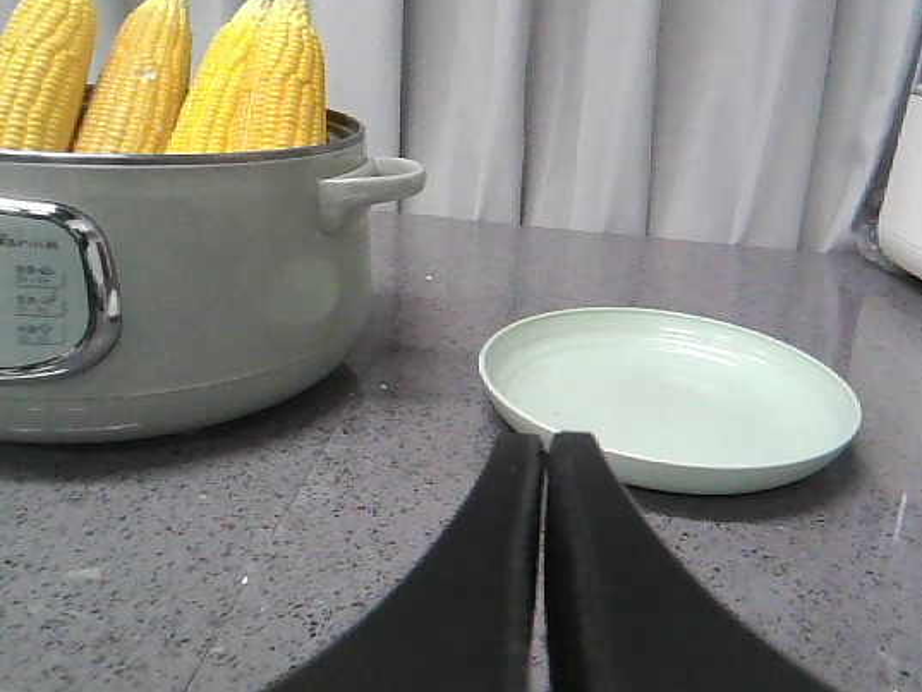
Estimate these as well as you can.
Still short of the corn at x=139, y=91 after the jaws advance 900mm straight ahead? Answer yes or no.
Answer: no
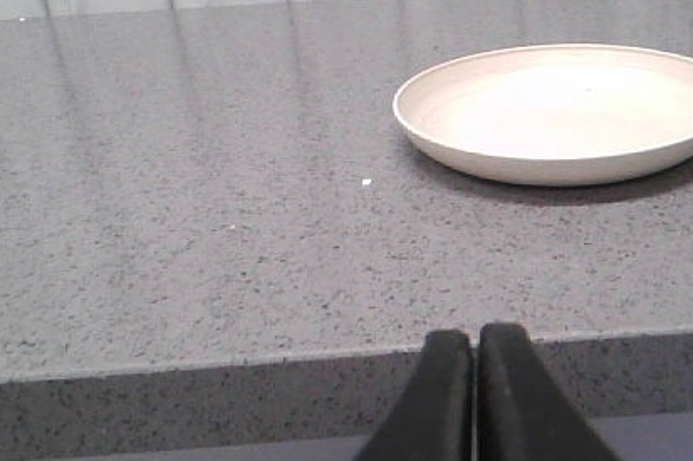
Still short of the white plate at x=559, y=116 after the jaws advance 960mm straight ahead? Answer yes or no.
Answer: no
